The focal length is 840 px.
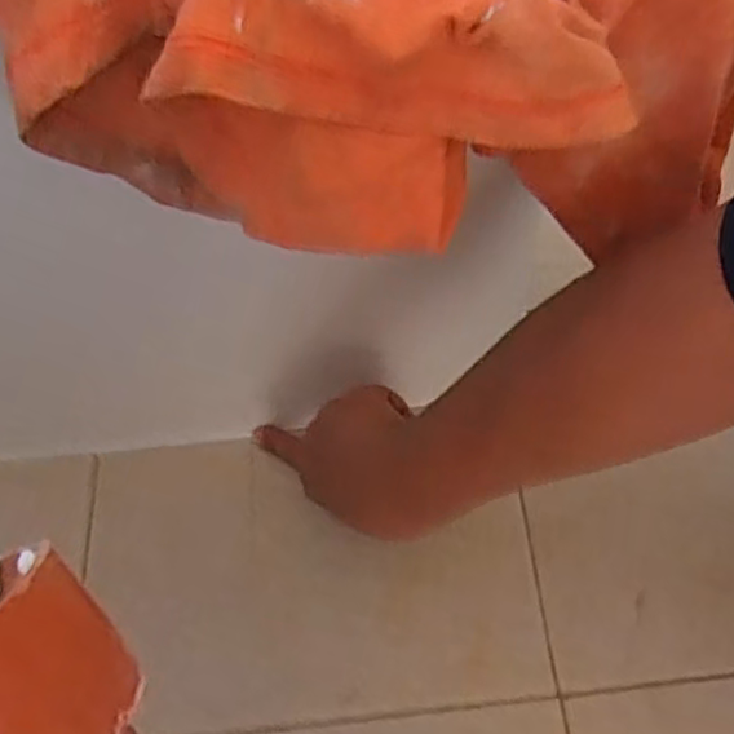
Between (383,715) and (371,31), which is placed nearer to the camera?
(371,31)

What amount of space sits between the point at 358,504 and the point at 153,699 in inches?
7.21

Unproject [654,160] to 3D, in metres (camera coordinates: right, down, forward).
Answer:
(0.121, -0.087, 0.339)

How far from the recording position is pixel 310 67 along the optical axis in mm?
282

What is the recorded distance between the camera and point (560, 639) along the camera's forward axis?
54.9cm

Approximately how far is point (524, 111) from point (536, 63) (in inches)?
0.70

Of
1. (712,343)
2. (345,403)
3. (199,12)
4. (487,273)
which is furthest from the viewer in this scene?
(487,273)

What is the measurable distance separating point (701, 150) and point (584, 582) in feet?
1.097

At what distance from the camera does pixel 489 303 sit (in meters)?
0.600

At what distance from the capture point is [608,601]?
562 millimetres

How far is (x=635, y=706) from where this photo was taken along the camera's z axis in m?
0.526

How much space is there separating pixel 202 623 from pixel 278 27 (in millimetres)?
409

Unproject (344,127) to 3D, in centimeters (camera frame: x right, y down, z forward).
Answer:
(-0.8, -8.6, 29.8)

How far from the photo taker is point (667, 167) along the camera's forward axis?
34.0cm

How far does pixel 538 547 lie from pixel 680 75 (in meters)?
0.358

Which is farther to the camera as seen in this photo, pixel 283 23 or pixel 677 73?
pixel 677 73

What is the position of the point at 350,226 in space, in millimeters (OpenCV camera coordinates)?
(-6, -55, 328)

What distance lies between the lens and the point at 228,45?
260 mm

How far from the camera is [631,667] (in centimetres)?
53.9

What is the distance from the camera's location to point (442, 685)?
53.4 centimetres

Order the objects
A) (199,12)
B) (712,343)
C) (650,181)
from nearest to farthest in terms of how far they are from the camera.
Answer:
(199,12) → (712,343) → (650,181)

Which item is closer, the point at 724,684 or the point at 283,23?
the point at 283,23

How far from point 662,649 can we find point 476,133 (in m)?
0.400
